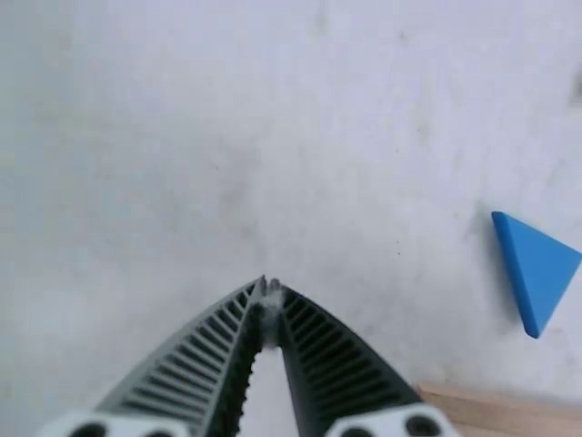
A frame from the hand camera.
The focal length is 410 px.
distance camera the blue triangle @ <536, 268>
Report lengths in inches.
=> 5.7
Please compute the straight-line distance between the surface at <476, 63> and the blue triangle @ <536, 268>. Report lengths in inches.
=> 3.0
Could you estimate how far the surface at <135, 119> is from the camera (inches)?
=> 5.8
